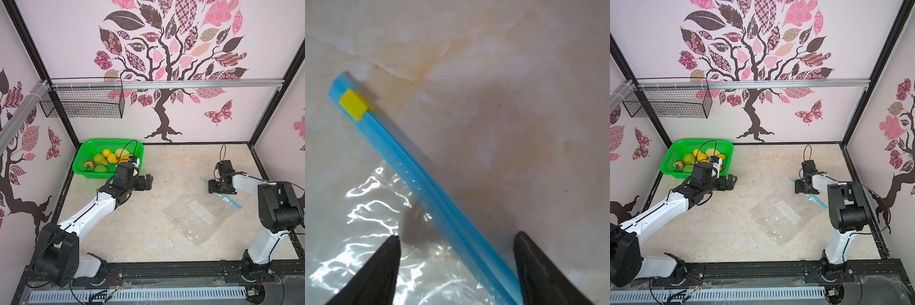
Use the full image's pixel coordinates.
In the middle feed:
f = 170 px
| tool-frame up/down offset to the light-blue zipper @ x=409, y=169 | 3.2 centimetres up |
| end effector to the light-blue zipper @ x=409, y=169 axial | 2.0 centimetres |
| left/right shift for the light-blue zipper @ x=409, y=169 | 2.6 centimetres to the left |
